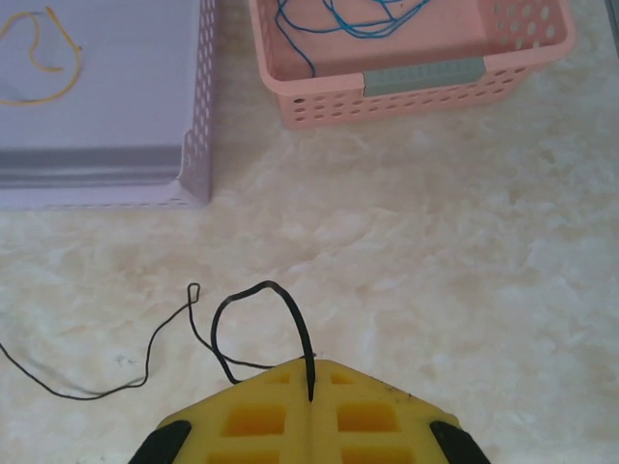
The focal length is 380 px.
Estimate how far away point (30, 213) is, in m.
0.312
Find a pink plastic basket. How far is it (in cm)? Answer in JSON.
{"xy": [527, 36], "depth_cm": 28.4}
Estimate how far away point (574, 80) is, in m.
0.332
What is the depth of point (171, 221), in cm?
31.1
